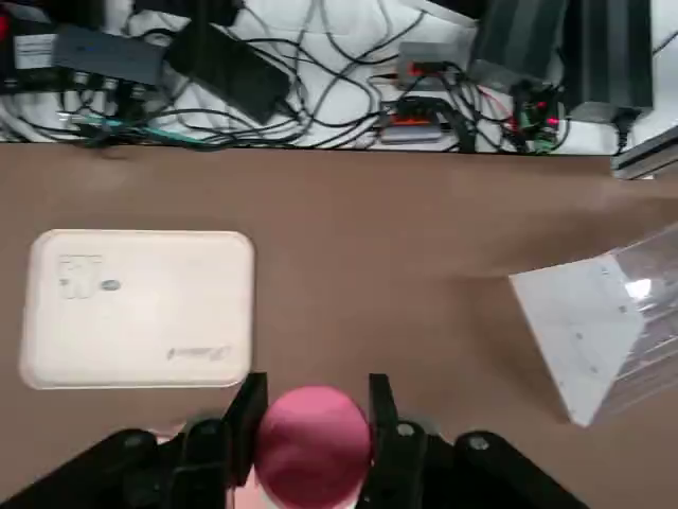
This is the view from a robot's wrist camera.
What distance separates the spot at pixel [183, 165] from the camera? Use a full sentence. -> The spot at pixel [183, 165] appears at a camera distance of 619 mm.
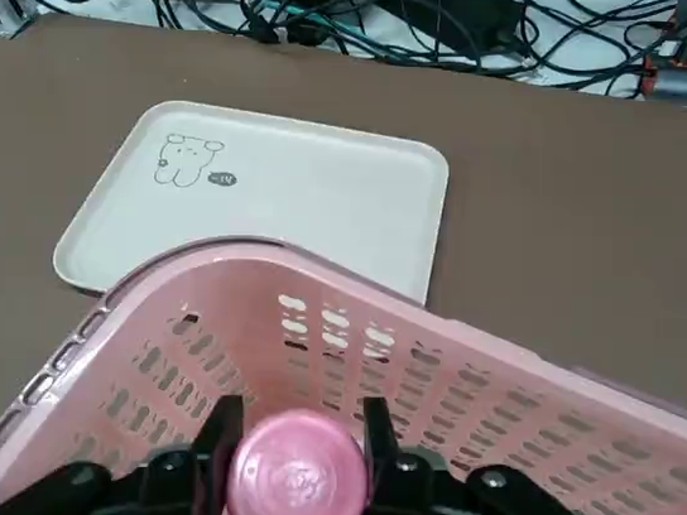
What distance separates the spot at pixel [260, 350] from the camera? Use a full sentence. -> The spot at pixel [260, 350] appears at a camera distance of 269 mm.
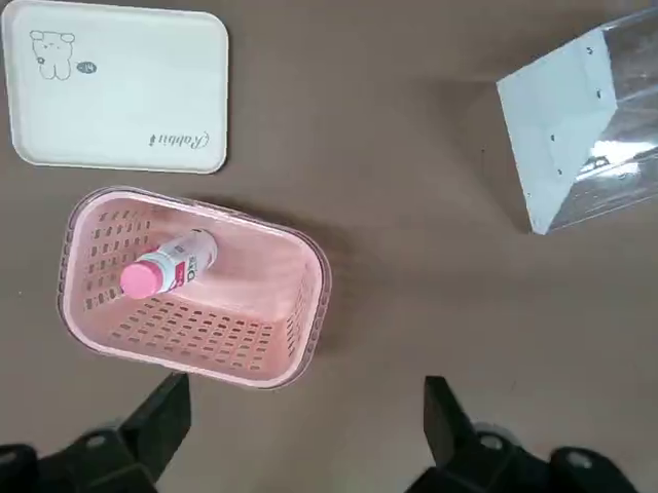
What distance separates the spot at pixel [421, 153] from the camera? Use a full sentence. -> The spot at pixel [421, 153] appears at a camera distance of 600 mm.
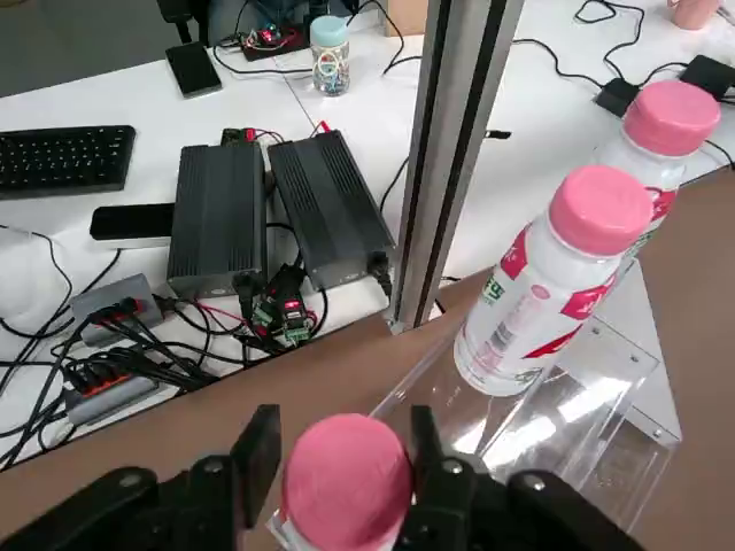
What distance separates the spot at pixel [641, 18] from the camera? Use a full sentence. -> The spot at pixel [641, 18] appears at a camera distance of 993 mm.
